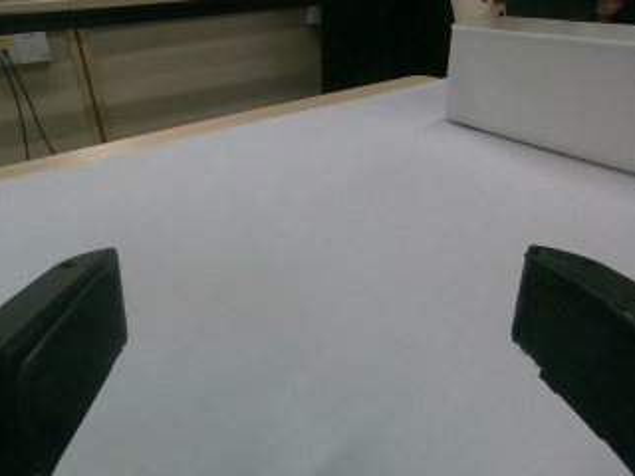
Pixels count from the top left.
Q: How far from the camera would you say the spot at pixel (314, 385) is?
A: About 18.9cm.
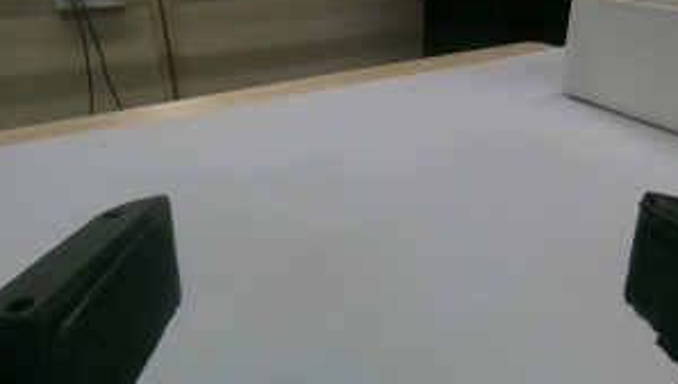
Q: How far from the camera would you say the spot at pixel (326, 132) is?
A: About 39.1cm.
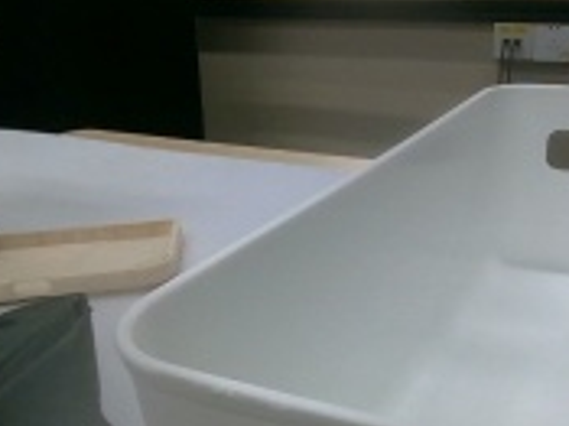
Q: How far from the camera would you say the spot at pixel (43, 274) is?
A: About 41.0cm.
